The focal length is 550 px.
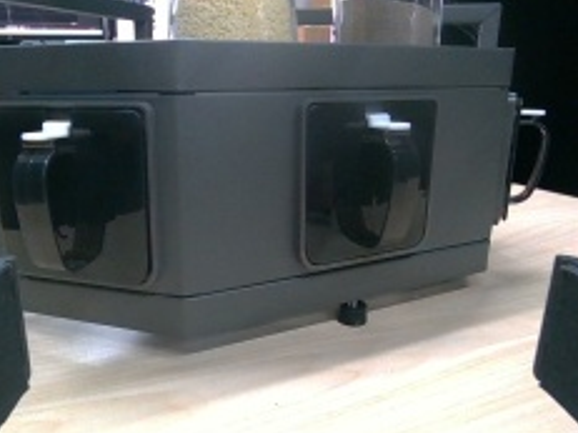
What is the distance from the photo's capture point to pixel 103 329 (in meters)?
0.278

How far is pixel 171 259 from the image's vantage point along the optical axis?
0.763 ft

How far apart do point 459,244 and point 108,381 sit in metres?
0.206

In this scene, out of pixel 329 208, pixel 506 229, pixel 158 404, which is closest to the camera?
pixel 158 404

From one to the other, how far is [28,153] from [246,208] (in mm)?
95

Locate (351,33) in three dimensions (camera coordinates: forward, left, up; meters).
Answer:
(0.300, -0.032, 0.097)

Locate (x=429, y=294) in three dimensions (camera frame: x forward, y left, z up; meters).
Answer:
(0.345, -0.085, -0.048)

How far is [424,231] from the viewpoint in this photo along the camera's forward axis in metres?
0.299

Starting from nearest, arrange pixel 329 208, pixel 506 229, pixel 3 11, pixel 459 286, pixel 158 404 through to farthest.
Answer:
pixel 158 404, pixel 329 208, pixel 459 286, pixel 506 229, pixel 3 11

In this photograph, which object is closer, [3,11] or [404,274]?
[404,274]

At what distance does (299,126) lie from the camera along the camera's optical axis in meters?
0.252

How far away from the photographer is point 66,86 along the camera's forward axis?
0.224m

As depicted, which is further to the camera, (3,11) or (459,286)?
(3,11)

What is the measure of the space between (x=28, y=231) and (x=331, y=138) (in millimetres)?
139

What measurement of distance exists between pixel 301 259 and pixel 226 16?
124mm

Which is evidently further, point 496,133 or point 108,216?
point 496,133

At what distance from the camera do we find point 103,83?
0.219 metres

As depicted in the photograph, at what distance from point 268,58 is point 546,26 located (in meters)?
1.441

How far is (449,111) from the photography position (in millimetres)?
287

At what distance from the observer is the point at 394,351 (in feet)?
0.875

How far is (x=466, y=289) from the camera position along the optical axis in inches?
14.03

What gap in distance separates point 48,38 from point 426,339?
6.118 feet

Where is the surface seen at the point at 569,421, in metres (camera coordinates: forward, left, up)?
(0.214, -0.105, -0.078)
